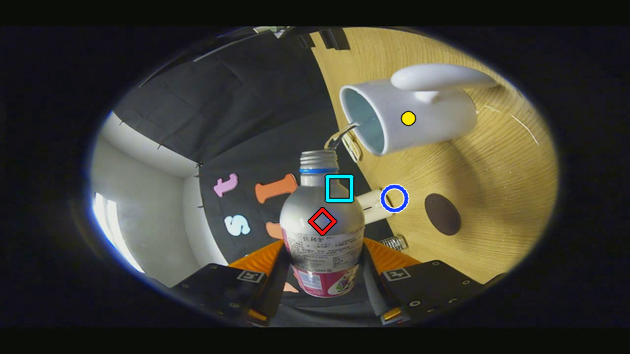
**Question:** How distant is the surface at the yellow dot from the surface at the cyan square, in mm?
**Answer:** 87 mm

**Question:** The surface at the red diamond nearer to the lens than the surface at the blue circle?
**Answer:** yes

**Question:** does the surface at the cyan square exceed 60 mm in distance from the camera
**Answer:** yes

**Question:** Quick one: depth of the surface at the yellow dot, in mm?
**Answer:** 106 mm

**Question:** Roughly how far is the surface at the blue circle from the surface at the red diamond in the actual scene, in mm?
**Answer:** 455 mm

